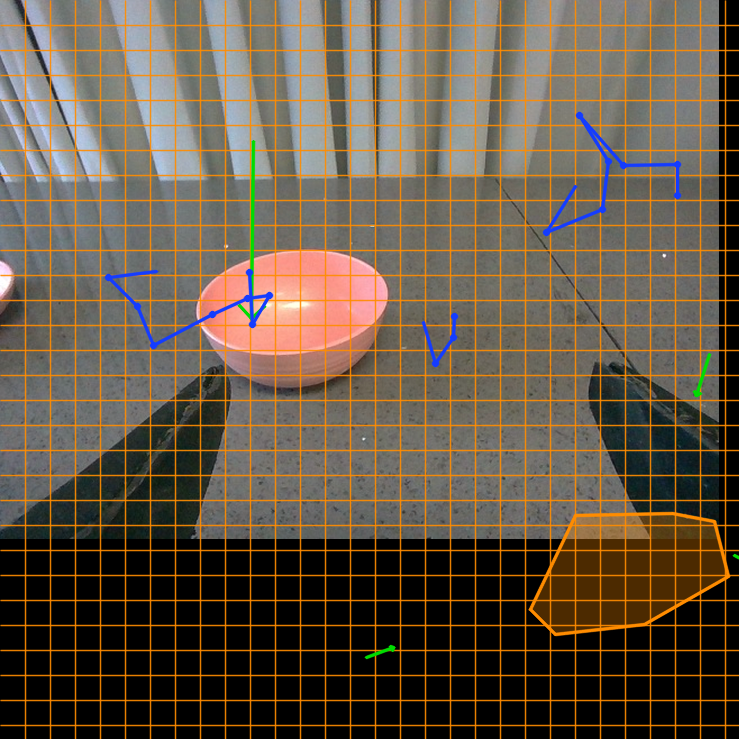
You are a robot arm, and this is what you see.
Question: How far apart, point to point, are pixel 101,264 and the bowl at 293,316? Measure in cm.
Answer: about 25.7 centimeters

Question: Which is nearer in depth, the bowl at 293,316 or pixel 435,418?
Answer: pixel 435,418

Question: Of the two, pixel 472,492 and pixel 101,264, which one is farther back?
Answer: pixel 101,264

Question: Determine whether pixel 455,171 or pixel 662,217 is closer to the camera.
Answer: pixel 662,217

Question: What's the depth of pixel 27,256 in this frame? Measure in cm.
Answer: about 51.7 centimeters

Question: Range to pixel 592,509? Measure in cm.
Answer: about 23.7 centimeters

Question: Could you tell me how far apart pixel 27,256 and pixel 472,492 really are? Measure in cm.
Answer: about 54.4 centimeters

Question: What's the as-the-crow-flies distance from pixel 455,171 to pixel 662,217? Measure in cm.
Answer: about 29.3 centimeters

